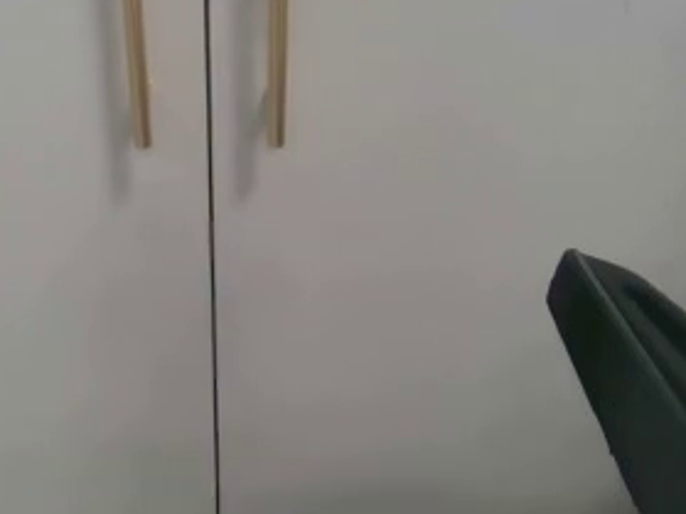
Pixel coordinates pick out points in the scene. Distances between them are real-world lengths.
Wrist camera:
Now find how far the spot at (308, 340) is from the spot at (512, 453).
0.212 meters
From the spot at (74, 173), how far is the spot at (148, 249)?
0.074 meters
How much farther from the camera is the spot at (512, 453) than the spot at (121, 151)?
0.183 meters
